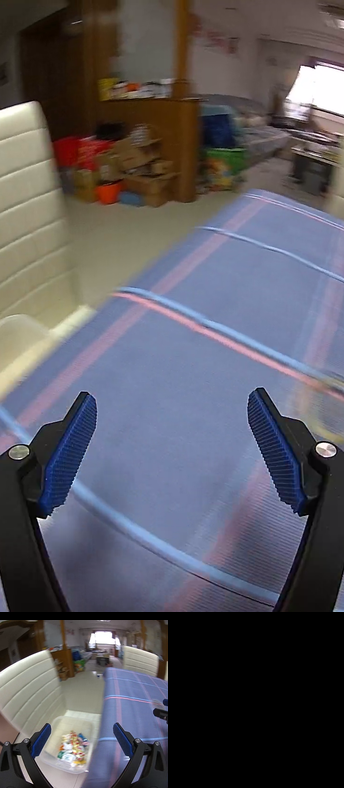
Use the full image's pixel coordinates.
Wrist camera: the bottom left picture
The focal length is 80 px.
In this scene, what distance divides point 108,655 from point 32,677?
10.921 feet

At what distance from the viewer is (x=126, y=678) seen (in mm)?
405

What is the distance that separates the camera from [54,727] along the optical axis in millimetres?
403

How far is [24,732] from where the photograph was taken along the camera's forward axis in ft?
0.894

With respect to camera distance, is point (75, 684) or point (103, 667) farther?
point (103, 667)

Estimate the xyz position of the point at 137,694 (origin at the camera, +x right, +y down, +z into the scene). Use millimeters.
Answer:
(232, -39, 288)

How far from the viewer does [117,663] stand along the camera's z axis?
3.370 m

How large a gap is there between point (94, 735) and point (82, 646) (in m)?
5.900

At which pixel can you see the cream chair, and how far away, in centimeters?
(24, 692), 27.4 centimeters

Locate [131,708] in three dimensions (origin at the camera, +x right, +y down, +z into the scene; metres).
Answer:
(0.161, 0.015, 0.238)

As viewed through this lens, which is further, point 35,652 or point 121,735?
point 35,652

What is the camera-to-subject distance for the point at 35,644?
1564mm

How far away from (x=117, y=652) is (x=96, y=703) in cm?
519.5

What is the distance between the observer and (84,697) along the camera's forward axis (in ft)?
5.048

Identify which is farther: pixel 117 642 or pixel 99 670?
pixel 117 642

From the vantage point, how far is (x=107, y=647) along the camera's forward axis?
4515mm

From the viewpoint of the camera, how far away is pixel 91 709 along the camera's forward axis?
4.267 ft

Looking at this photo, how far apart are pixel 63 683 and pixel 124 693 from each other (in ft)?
6.354
